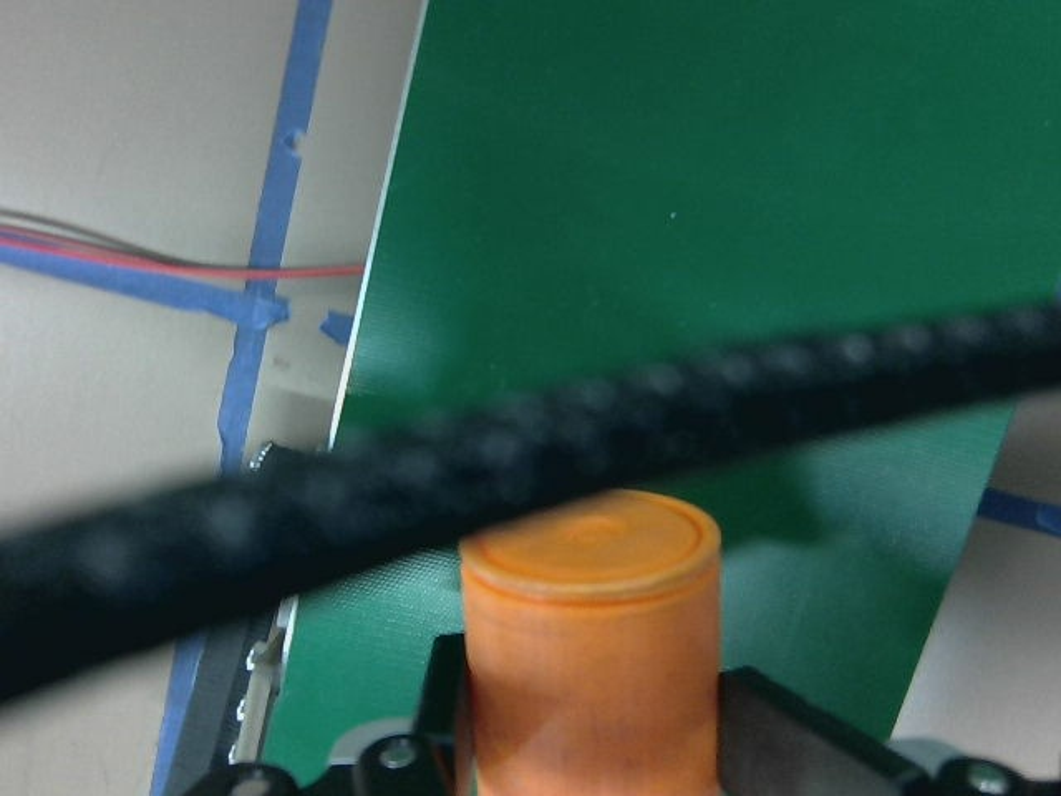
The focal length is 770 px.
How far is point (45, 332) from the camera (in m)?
0.25
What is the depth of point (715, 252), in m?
0.17
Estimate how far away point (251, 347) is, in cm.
24.8
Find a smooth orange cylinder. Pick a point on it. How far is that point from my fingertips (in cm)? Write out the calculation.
Where the fingertips would meet: at (594, 676), depth ≈ 16.0 cm
Smooth orange cylinder: at (591, 596), depth ≈ 13.4 cm
Ahead = object depth - fingertip depth = 13.4 - 16.0 = -2.6 cm
Right of the fingertips ≈ -0.3 cm
Down from the fingertips ≈ -2.4 cm
Total distance = √(ahead² + right² + down²) = √((-2.6)² + (-0.3)² + (-2.4)²) = 3.6 cm
